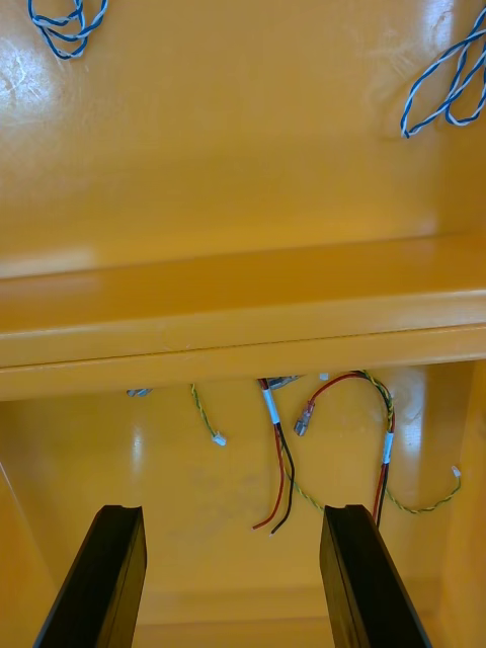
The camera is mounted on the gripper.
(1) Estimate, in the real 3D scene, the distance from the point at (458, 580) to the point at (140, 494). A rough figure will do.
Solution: About 24 centimetres
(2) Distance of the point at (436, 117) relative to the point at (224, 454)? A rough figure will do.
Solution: About 22 centimetres
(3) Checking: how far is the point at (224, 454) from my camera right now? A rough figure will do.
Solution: About 26 centimetres
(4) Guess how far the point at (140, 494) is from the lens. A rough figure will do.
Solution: About 27 centimetres
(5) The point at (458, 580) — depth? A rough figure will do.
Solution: About 28 centimetres
